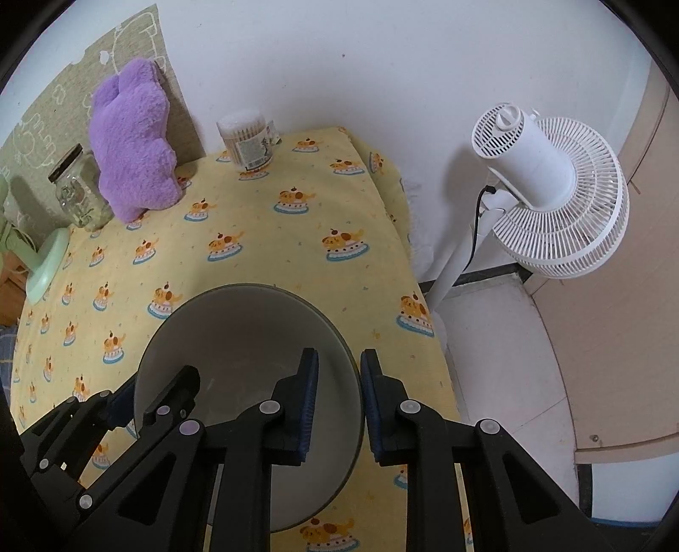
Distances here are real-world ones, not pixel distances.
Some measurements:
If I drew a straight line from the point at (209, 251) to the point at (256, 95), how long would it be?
I'd say 9.2 inches.
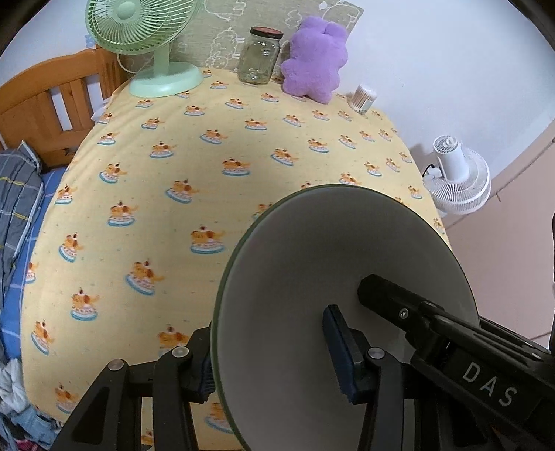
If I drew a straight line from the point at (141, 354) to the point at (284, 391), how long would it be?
I'd say 6.3 inches.
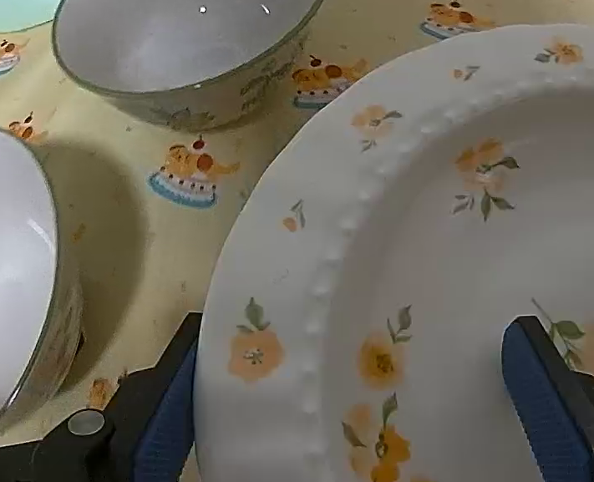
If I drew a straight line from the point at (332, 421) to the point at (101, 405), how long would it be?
I'd say 5.5 inches.
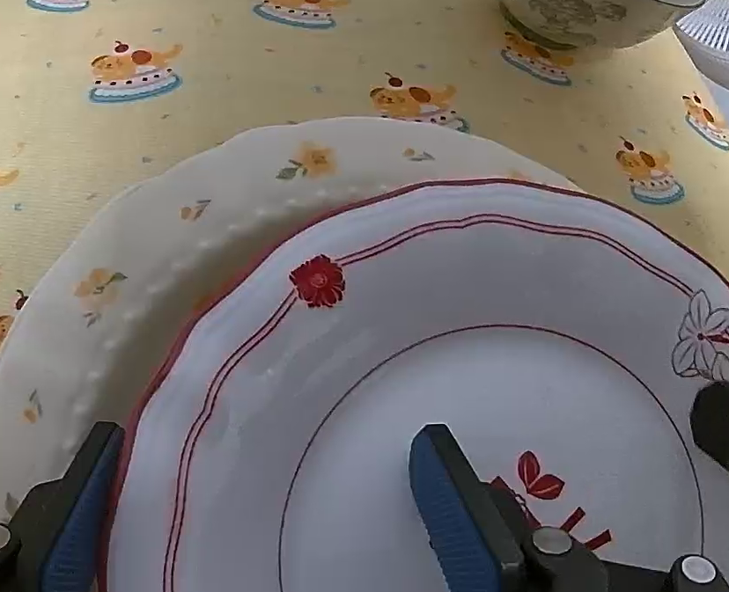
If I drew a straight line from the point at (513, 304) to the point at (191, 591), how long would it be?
I'd say 4.0 inches.
